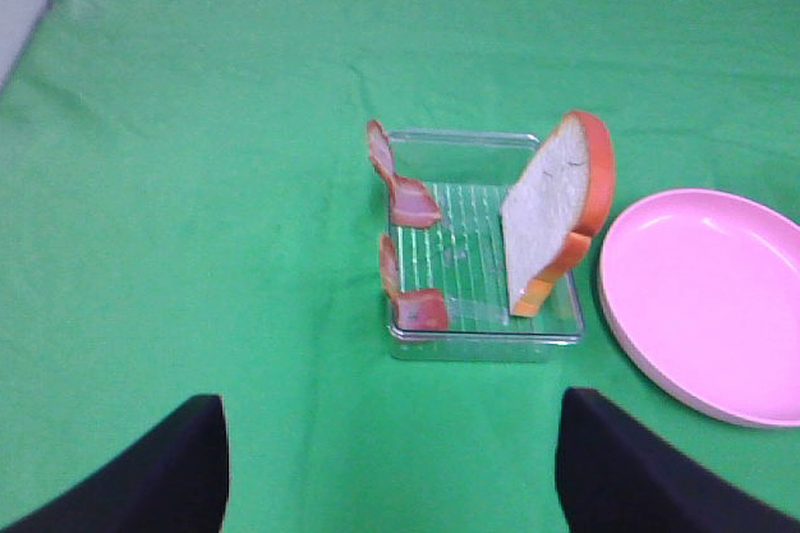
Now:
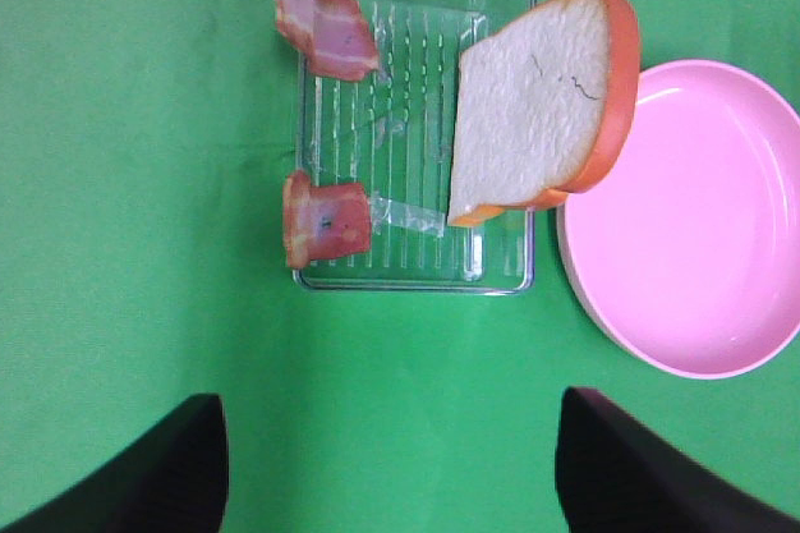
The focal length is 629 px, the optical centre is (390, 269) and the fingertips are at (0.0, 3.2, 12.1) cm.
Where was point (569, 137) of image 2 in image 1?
[574, 193]
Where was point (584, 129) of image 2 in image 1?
[581, 182]
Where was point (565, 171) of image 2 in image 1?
[577, 214]
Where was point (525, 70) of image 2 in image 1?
[541, 183]
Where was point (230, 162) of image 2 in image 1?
[339, 281]
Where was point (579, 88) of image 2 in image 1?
[573, 165]
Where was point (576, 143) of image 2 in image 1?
[579, 193]
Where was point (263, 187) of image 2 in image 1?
[363, 295]
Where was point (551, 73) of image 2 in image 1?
[556, 171]
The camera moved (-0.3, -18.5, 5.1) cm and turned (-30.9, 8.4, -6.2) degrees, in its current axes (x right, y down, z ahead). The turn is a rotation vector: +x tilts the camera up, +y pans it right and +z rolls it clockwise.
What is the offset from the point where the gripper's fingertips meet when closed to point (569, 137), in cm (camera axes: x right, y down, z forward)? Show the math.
Same point in image 1: (574, 193)
Lens distortion: small
Without the rotation = (574, 193) rotated by (30.9, -8.4, 6.2) degrees = (536, -184)
Shift in y = -184 - 137 = -321 px
Pixels from centre = -184 - 269 = -453 px
Depth = (focal length · move down - pixels from centre · move ahead) / shift = (629 · (-18.5) - (-453) · 5.1) / (-321) = (-11636.5 - (-2310.3)) / (-321) = -9326.2 / (-321) = 29.1 cm
Right of the camera = (x - centre x) · depth / focal length = (569 - 390) · 29.1 / 629 = 8.3 cm
Down from the camera = (y - centre y) · depth / focal length = (137 - 269) · 29.1 / 629 = -6.1 cm
Offset = (right, down, depth) - fingertips = (8.3, -6.1, 29.1) - (0.0, 3.2, 12.1) = (8.3, -9.3, 17.0) cm
Is that point where the fingertips would close? no
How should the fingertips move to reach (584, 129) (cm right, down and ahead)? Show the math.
Same point in image 1: (581, 182)
Lens distortion: small
Without the rotation = (581, 182) rotated by (30.9, -8.4, 6.2) degrees = (548, -199)
Shift in y = -199 - 129 = -328 px
Pixels from centre = -199 - 269 = -468 px
Depth = (focal length · move down - pixels from centre · move ahead) / shift = (629 · (-18.5) - (-468) · 5.1) / (-328) = (-11636.5 - (-2386.8)) / (-328) = -9249.7 / (-328) = 28.2 cm
Right of the camera = (x - centre x) · depth / focal length = (584 - 390) · 28.2 / 629 = 8.7 cm
Down from the camera = (y - centre y) · depth / focal length = (129 - 269) · 28.2 / 629 = -6.3 cm
Offset = (right, down, depth) - fingertips = (8.7, -6.3, 28.2) - (0.0, 3.2, 12.1) = (8.7, -9.5, 16.1) cm
Is that point where the fingertips would close? no
